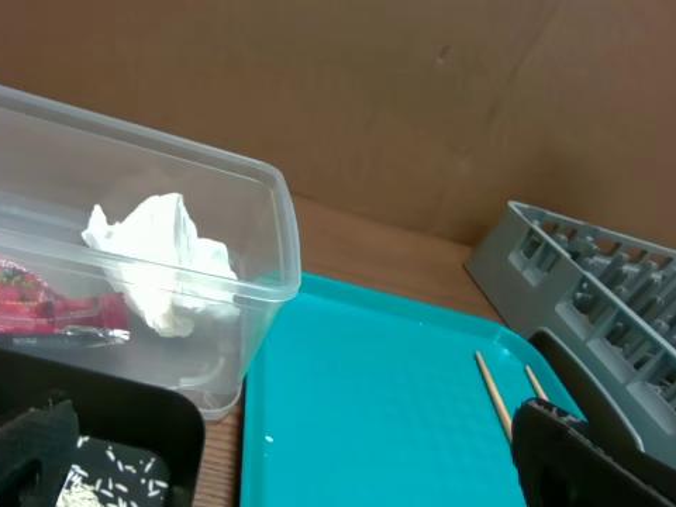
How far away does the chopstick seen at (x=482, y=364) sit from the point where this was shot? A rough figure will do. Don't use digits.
Four hundred thirty-three millimetres

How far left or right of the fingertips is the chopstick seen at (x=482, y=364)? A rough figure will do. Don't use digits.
Right by one hundred seventy-five millimetres

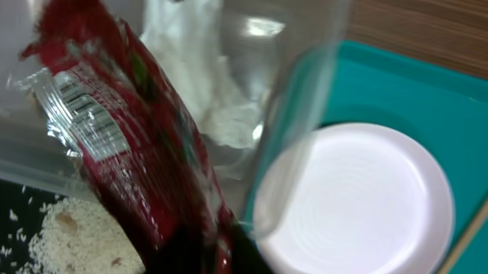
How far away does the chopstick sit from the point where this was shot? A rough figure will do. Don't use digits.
Two hundred eighty-seven millimetres

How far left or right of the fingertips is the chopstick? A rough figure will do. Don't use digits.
Right by two hundred seventy-one millimetres

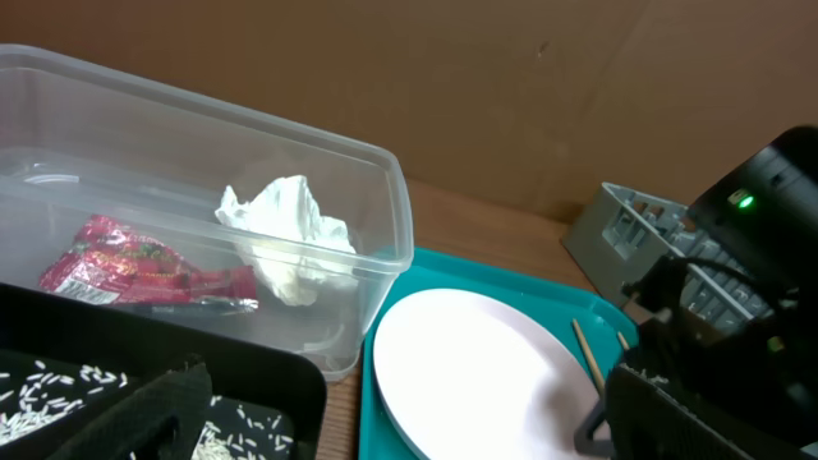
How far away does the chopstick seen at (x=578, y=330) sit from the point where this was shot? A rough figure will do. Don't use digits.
Four hundred thirty-two millimetres

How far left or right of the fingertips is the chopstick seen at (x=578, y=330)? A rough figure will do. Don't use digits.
Right by one hundred seventy-five millimetres

